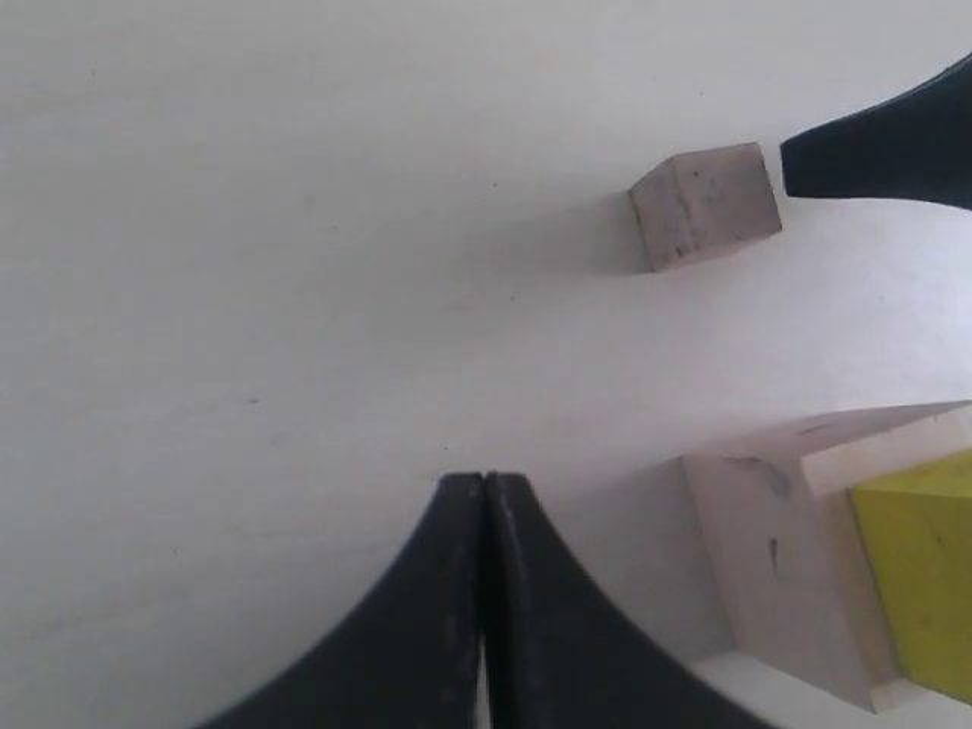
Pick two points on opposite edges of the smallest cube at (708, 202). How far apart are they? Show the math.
Physical size ≈ 5.6 cm
Edges: (639, 222), (771, 185)
Apparent size = √((771 − 639)² + (222 − 185)²) = 137 px
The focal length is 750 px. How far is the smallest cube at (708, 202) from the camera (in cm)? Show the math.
Distance = focal length × physical size / apparent size = 750 × 5.6 / 137 = 30.7 cm
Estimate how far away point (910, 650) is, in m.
0.228
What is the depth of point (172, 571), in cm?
26.5
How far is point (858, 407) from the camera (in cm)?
33.9
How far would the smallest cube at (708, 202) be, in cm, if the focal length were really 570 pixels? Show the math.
Distance = focal length × physical size / apparent size = 570 × 5.6 / 137 = 23.3 cm
